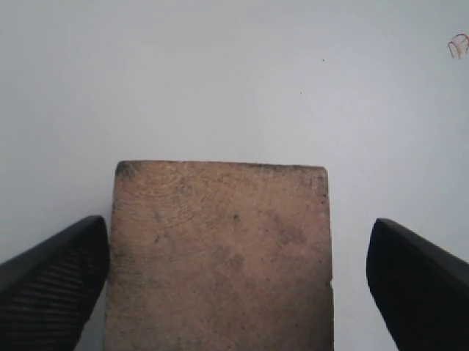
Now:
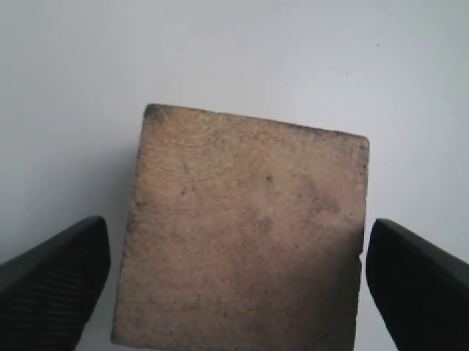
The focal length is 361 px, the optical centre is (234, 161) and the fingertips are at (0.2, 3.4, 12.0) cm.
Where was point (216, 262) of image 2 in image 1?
[193, 303]
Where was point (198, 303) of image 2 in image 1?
[179, 346]
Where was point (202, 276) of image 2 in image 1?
[181, 319]
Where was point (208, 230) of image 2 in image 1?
[183, 273]
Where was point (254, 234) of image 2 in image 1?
[227, 272]
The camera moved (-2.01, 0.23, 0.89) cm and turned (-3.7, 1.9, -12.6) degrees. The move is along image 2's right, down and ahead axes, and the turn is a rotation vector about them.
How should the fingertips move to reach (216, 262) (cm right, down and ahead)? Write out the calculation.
Same point in image 1: (193, 303)
Lens distortion: small
Without the rotation = (193, 303) rotated by (3.7, -1.9, 12.6) degrees = (155, 264)
Parallax in x = 155 - 216 = -61 px
Pixels from centre = 155 - 234 = -79 px
Depth = (focal length · move right - pixels from centre · move ahead) / parallax = (361 · (-2.01) - (-79) · 0.89) / (-61) = (-725.61 - (-70.31)) / (-61) = -655.3 / (-61) = 10.7 cm
Right of the camera = (x - centre x) · depth / focal length = (216 - 234) · 10.7 / 361 = -0.5 cm
Down from the camera = (y - centre y) · depth / focal length = (262 - 161) · 10.7 / 361 = 3.0 cm
Offset = (right, down, depth) - fingertips = (-0.5, 3.0, 10.7) - (0.2, 3.4, 12.0) = (-0.7, -0.4, -1.3) cm
Between the fingers? yes
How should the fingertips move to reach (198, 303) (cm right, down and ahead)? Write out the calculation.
Same point in image 1: (179, 346)
Lens distortion: small
Without the rotation = (179, 346) rotated by (3.7, -1.9, 12.6) degrees = (133, 302)
Parallax in x = 133 - 198 = -65 px
Pixels from centre = 133 - 234 = -101 px
Depth = (focal length · move right - pixels from centre · move ahead) / parallax = (361 · (-2.01) - (-101) · 0.89) / (-65) = (-725.61 - (-89.89)) / (-65) = -635.72 / (-65) = 9.8 cm
Right of the camera = (x - centre x) · depth / focal length = (198 - 234) · 9.8 / 361 = -1.0 cm
Down from the camera = (y - centre y) · depth / focal length = (303 - 161) · 9.8 / 361 = 3.9 cm
Offset = (right, down, depth) - fingertips = (-1.0, 3.9, 9.8) - (0.2, 3.4, 12.0) = (-1.2, 0.5, -2.2) cm
Between the fingers? yes
